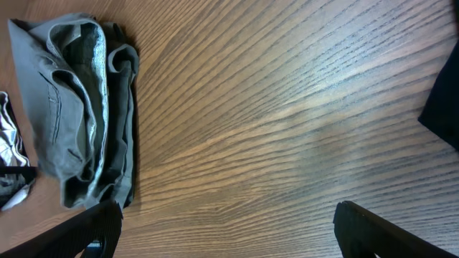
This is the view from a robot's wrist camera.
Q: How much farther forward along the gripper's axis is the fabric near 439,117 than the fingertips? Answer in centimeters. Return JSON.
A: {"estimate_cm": 6.4}
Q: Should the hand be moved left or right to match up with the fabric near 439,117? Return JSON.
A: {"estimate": "right"}
